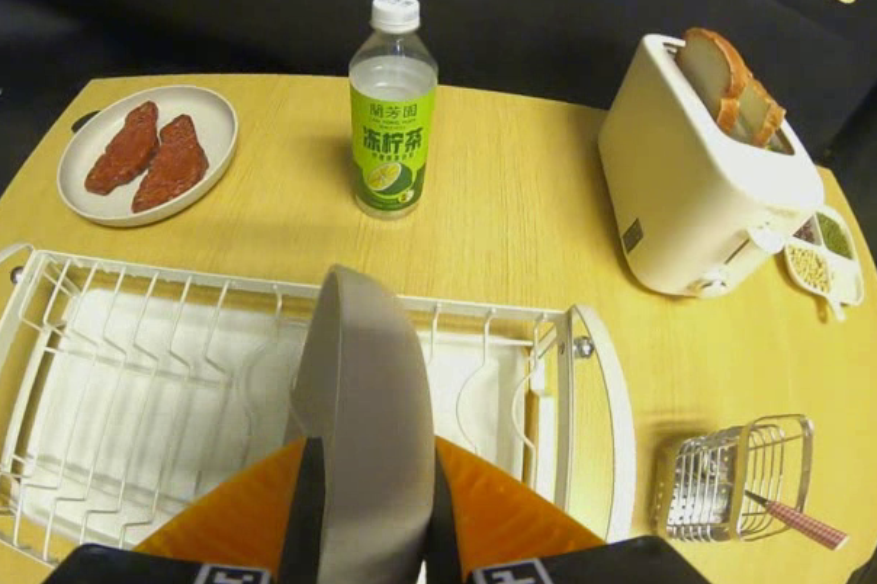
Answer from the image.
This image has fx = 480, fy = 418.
Q1. The white toaster lands on which side, left or right, if the image is flipped side-to-side?
A1. Left

Q2. If only the right half of the picture were kept, would the white toaster be cropped out?
A2. No

